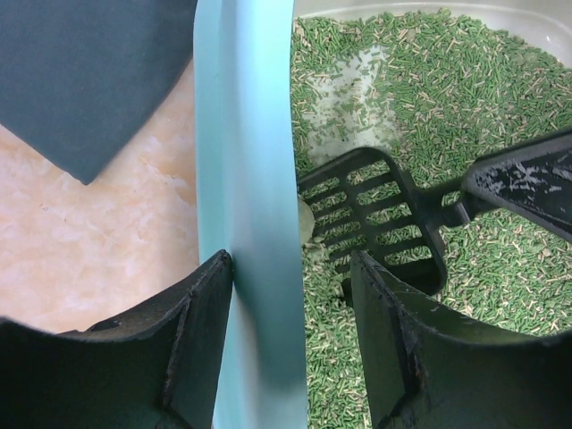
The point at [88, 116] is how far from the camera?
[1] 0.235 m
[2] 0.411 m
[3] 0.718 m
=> 1
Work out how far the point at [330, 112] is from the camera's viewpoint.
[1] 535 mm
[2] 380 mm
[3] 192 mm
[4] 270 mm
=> 4
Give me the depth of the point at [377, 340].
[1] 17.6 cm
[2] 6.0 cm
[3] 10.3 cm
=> 3
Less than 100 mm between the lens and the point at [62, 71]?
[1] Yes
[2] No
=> 2
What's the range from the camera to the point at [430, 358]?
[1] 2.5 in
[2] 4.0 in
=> 1
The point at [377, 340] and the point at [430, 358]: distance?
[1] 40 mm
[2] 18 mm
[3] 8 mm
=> 1
